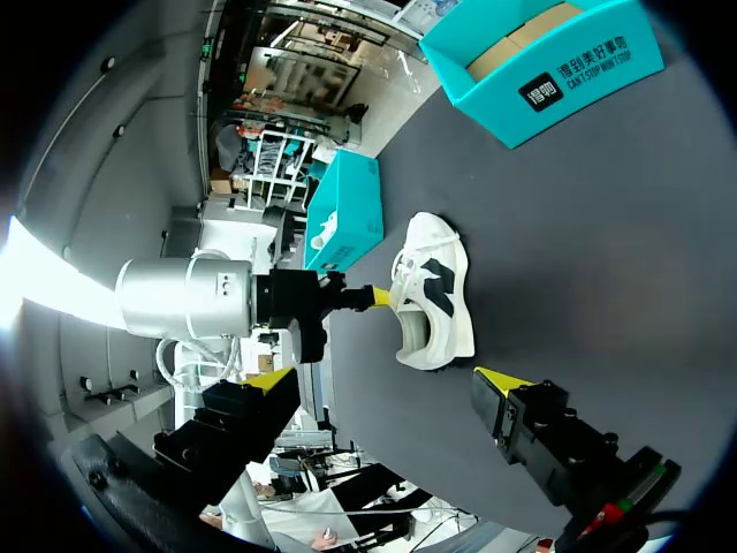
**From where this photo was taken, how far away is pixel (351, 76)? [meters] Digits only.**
3.604

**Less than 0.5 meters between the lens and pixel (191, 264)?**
yes

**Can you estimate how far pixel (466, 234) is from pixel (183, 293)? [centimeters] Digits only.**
42.8

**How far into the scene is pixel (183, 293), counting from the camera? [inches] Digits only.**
7.5

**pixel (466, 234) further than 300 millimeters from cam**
yes

